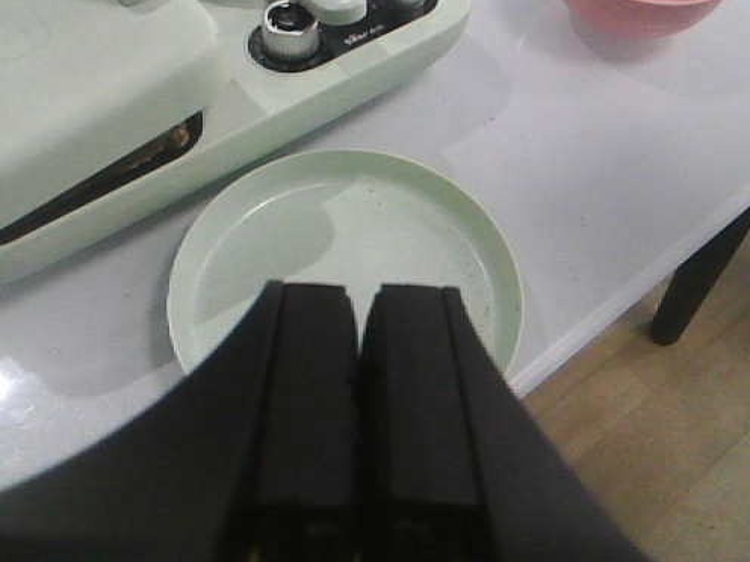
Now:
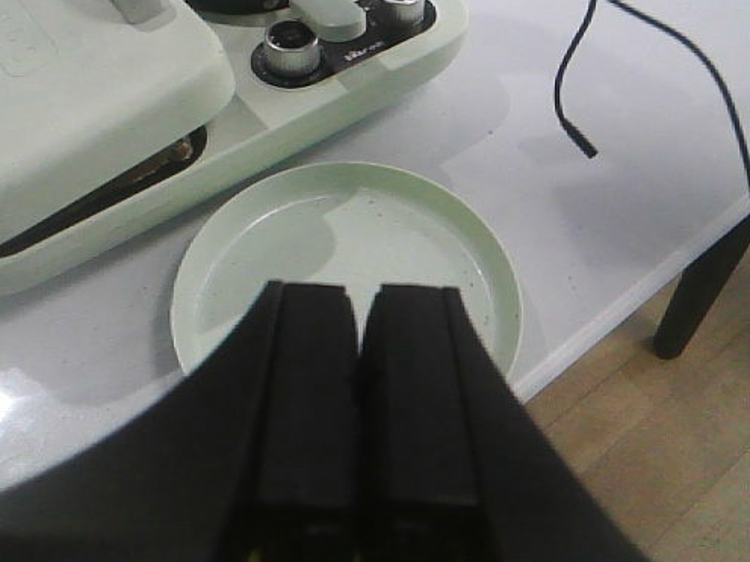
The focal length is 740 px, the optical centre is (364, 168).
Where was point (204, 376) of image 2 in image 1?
on the gripper
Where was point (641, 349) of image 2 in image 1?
[639, 335]
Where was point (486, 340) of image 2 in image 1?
[486, 336]
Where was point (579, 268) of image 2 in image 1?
[582, 258]
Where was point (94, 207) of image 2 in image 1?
[88, 195]
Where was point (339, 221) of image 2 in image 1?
[338, 209]
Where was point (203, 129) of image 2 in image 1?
[199, 115]
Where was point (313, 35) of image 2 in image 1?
[312, 18]
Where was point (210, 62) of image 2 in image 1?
[207, 46]
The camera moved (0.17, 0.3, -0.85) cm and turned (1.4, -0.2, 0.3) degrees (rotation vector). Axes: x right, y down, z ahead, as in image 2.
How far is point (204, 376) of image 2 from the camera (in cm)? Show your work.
Match in image 1: it moves with the camera, so can't triangulate
Depth by eye ≈ 8.5 cm
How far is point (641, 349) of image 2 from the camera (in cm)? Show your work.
Match in image 1: (639, 335)
Lens distortion: small
Corrected for the turn = (639, 335) rotated by (-1.4, 0.2, -0.3) degrees = (644, 353)
Shift in y = 353 − 349 = 4 px, too small to triangulate
Depth by eye ≈ 125.5 cm
